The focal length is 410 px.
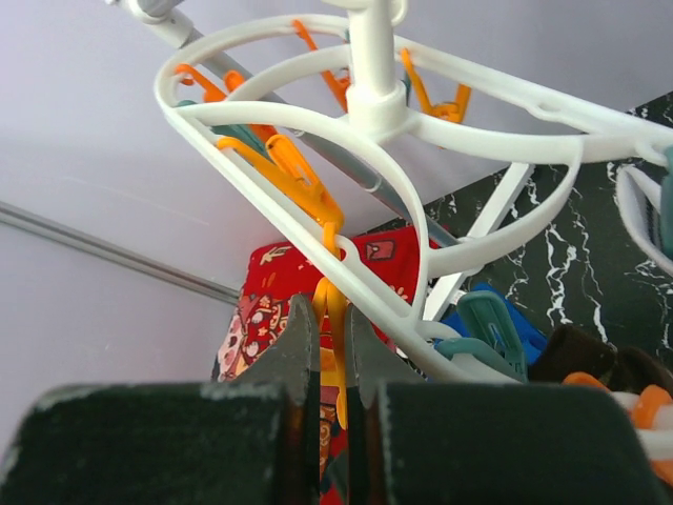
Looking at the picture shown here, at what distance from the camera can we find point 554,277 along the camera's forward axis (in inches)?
22.03

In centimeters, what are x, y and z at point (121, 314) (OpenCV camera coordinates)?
(-46.8, 12.2, 87.2)

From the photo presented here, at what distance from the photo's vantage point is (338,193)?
734 mm

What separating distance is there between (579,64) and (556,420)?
615mm

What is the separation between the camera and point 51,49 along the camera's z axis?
0.49m

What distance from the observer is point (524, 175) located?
629 mm

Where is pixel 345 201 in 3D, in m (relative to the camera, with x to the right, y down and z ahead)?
(0.009, -0.101, 0.754)

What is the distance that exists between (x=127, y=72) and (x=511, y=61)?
1.589ft

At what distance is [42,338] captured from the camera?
751 mm

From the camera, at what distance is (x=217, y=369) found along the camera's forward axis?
2.360 ft

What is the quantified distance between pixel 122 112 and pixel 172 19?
32.6cm

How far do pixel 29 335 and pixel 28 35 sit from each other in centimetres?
51.8

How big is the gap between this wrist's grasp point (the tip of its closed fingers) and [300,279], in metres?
0.54

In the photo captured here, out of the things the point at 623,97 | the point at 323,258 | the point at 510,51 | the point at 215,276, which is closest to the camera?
the point at 323,258

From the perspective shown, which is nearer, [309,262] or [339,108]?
[339,108]

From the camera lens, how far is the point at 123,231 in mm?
837

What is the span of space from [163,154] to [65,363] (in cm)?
45.1

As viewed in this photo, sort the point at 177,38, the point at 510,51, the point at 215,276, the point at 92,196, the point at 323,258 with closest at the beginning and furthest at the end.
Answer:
the point at 323,258 → the point at 177,38 → the point at 510,51 → the point at 92,196 → the point at 215,276

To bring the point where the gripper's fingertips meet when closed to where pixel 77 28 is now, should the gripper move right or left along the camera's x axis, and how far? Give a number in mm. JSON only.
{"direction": "left", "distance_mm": 303}

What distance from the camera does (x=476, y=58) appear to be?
0.51 meters

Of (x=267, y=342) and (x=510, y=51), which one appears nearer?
(x=510, y=51)

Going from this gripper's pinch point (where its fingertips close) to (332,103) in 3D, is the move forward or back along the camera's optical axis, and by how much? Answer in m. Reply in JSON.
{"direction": "forward", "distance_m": 0.413}

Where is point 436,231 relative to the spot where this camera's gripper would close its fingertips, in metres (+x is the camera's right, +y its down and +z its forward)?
(0.136, -0.054, 0.425)

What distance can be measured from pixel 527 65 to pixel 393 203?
0.799ft

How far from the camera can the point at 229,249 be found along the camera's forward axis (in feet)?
2.97

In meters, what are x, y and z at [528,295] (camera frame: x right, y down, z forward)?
(0.263, 0.053, 0.575)
